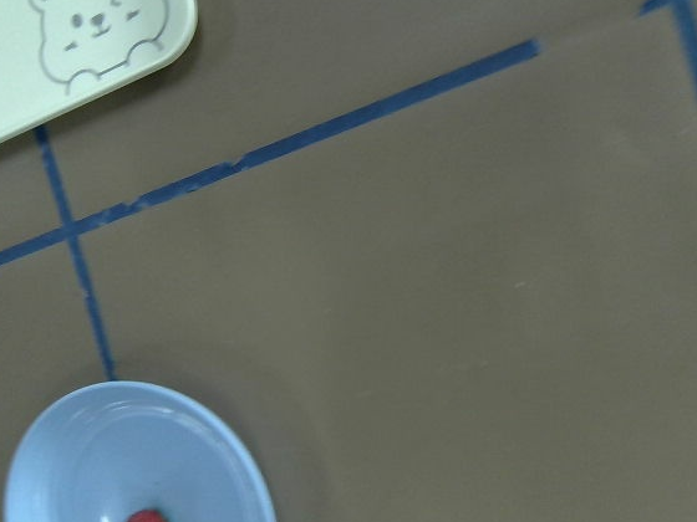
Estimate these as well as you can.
- Let me check the distance from the spot at pixel (x=383, y=196) to the spot at pixel (x=457, y=254).
[A] 5.5 centimetres [B] 9.6 centimetres
- A
- From where this photo was taken, how far away is the spot at pixel (x=93, y=167)?
[A] 39.2 centimetres [B] 7.4 centimetres [C] 13.0 centimetres [D] 22.5 centimetres
- A
- Relative to the camera, is the spot at pixel (x=588, y=252) nearer than the spot at pixel (x=266, y=347)?
[A] No [B] Yes
- B
- How long would a straight line from the spot at pixel (x=588, y=252) to the spot at pixel (x=133, y=153) be?
[A] 6.2 centimetres [B] 10.4 centimetres [C] 29.3 centimetres [D] 17.4 centimetres
- C
- Depth estimate for the spot at pixel (x=133, y=153), please.
[A] 26.6 centimetres [B] 38.4 centimetres
- B
- From the viewpoint of this shot, is the spot at pixel (x=457, y=254) under 20 centimetres away?
[A] No [B] Yes
- A
- How much is the distance from the spot at pixel (x=93, y=167) to the spot at pixel (x=34, y=20)?
[A] 41.3 centimetres [B] 17.1 centimetres [C] 26.6 centimetres [D] 11.0 centimetres
- D
